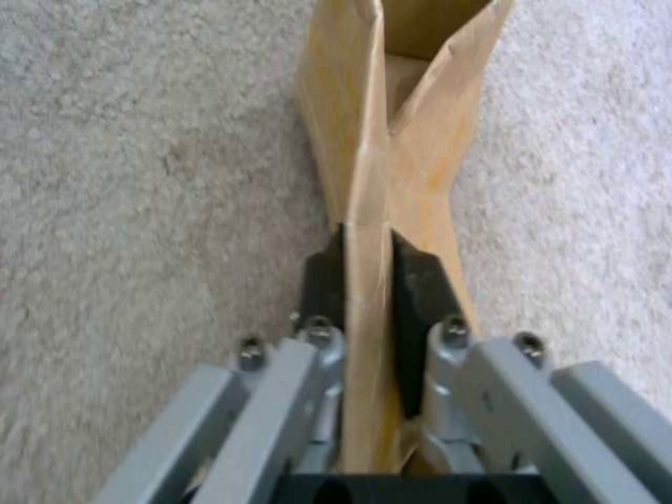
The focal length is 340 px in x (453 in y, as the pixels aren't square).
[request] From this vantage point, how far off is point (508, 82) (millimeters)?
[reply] approx. 217 millimeters
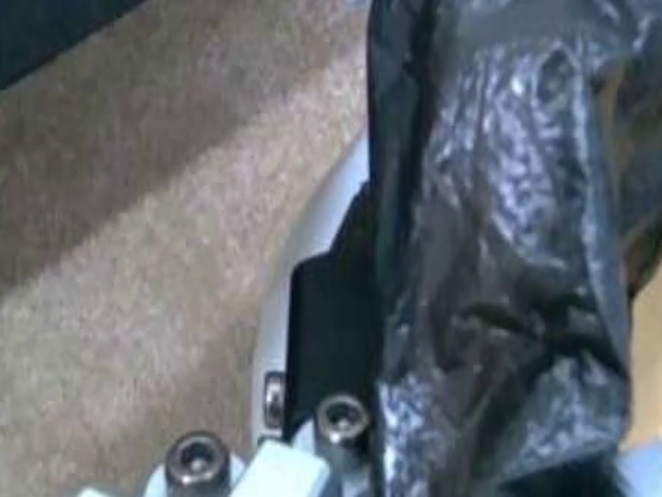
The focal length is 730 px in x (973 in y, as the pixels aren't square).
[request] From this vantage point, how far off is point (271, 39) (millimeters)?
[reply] approx. 524 millimeters
